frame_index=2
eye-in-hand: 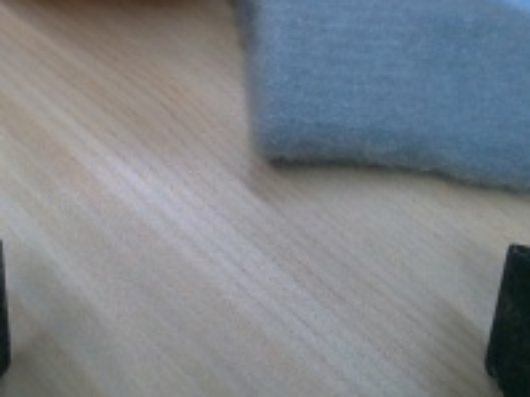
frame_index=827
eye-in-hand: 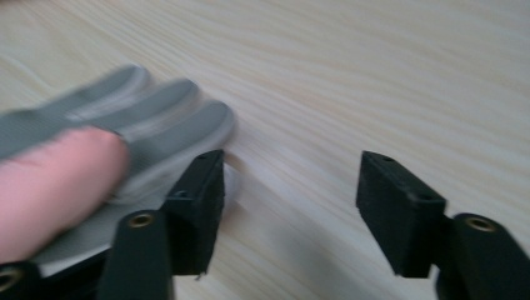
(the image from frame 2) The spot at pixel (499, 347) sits nine centimetres from the camera.
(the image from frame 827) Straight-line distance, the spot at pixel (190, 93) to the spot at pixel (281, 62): eight centimetres.
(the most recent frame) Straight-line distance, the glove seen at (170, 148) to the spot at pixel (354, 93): twelve centimetres.
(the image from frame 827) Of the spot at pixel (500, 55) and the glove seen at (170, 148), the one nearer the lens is the glove seen at (170, 148).
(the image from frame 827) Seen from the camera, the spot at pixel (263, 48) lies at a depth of twenty-one centimetres.
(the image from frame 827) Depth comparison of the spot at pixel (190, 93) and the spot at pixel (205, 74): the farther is the spot at pixel (205, 74).
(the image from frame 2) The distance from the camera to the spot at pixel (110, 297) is ten centimetres.
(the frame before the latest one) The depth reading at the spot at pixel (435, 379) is ten centimetres.
